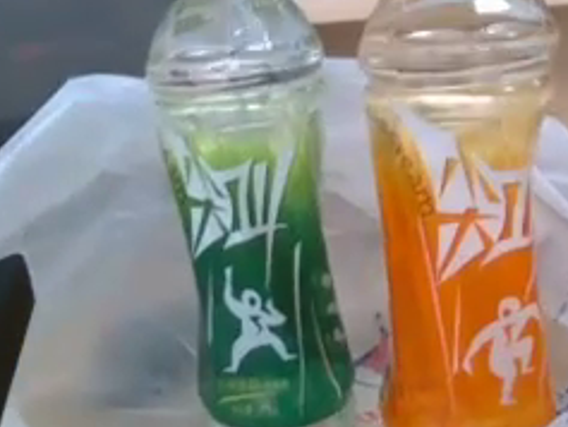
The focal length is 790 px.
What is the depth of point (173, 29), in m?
0.286
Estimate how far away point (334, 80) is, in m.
0.387
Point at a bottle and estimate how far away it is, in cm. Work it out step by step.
Pixel: (236, 56)
Opposite edges: (171, 180), (319, 166)
Apparent size = √((319 − 171)² + (180 − 166)²) = 149 px
True size ≈ 5.7 cm
Depth = focal length × true size / apparent size = 790 × 5.7 / 149 = 30.2 cm
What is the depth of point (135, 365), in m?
0.393
